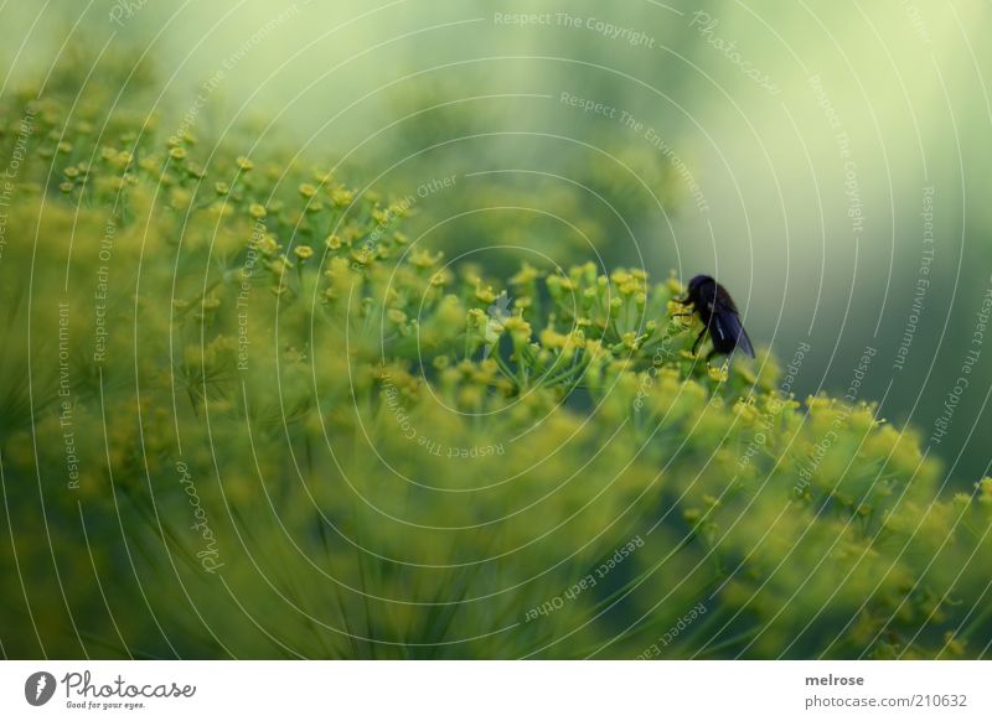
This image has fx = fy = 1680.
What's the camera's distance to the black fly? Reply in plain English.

The distance between the lens and the black fly is 18.8 cm.

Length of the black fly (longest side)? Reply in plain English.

From one end to the other, the black fly is roughly 1.1 cm.

